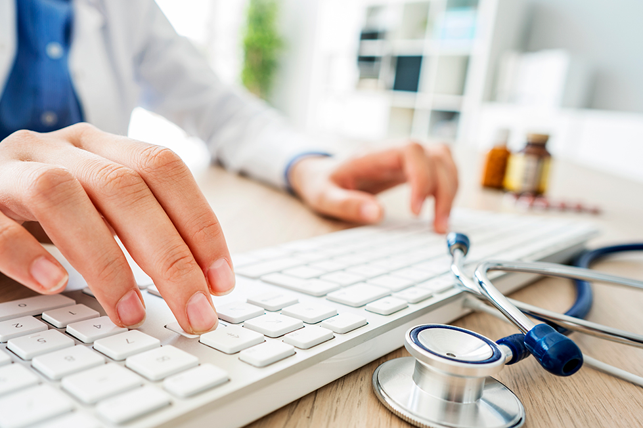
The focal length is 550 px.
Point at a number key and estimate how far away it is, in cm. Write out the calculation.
Pixel: (39, 344)
Opposite edges: (8, 348), (73, 340)
Size in the image = sqrt((73 - 8)**2 + (348 - 340)**2) = 65 px
Actual size ~ 1.7 cm
Depth = focal length * actual size / size in the image = 550 * 1.7 / 65 = 14.4 cm
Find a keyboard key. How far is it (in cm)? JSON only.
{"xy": [16, 309], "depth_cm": 16.5}
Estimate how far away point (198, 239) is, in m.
0.178
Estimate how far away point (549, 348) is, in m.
0.141
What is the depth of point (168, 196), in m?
0.180
